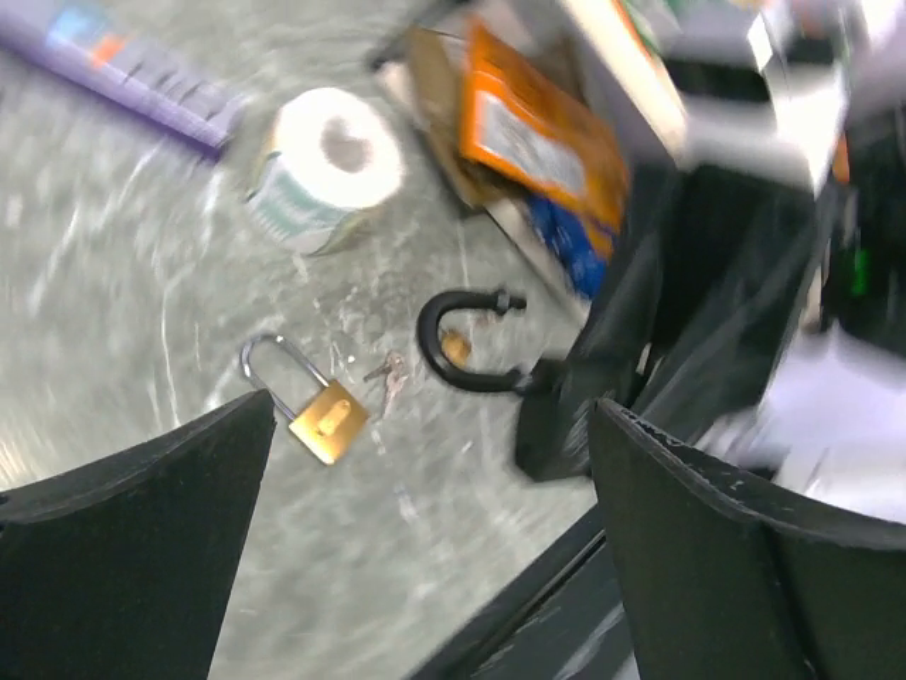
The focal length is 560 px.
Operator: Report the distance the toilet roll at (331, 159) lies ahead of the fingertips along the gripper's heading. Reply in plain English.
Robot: The approach-axis offset between the TCP and the toilet roll at (331, 159) is 0.289m.
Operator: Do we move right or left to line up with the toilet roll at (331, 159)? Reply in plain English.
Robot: Relative to the gripper, the toilet roll at (331, 159) is on the left.
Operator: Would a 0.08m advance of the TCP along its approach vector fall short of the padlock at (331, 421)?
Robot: yep
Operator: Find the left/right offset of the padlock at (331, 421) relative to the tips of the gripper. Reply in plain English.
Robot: Seen from the wrist camera, the padlock at (331, 421) is offset from the fingertips by 0.092m to the left.
